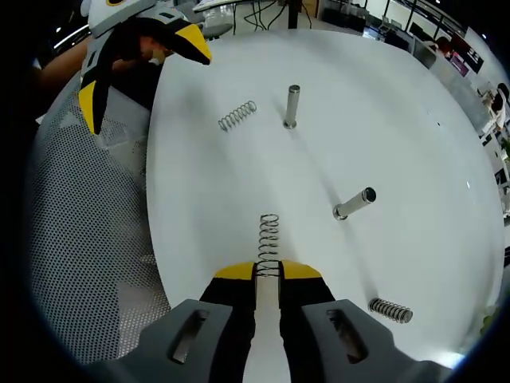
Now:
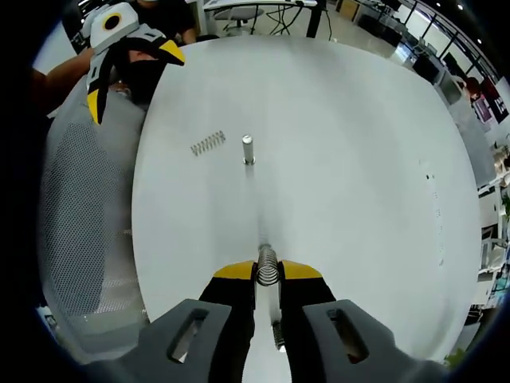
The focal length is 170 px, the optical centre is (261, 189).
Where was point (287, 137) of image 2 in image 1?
[317, 101]
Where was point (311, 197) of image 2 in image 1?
[363, 149]
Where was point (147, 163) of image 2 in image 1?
[162, 155]
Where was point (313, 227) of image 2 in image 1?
[376, 177]
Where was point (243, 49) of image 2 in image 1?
[238, 44]
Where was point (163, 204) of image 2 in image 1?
[195, 193]
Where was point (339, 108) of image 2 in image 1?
[348, 76]
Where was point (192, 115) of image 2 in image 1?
[208, 99]
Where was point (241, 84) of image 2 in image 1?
[251, 68]
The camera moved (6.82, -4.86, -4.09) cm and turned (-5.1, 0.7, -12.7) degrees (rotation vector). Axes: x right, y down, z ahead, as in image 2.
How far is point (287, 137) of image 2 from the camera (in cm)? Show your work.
Same point in image 1: (317, 101)
Lens distortion: too large to triangulate
Estimated depth: about 24.6 cm
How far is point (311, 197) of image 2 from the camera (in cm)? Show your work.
Same point in image 1: (363, 149)
Lens distortion: too large to triangulate
Estimated depth: about 22.2 cm
